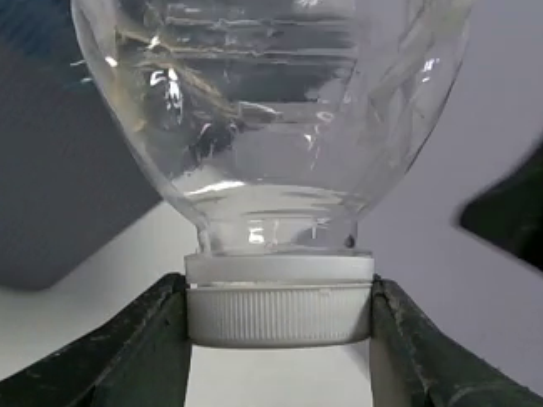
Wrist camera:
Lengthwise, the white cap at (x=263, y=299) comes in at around 3.4 centimeters.
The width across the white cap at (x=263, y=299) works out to 1.7 centimeters.
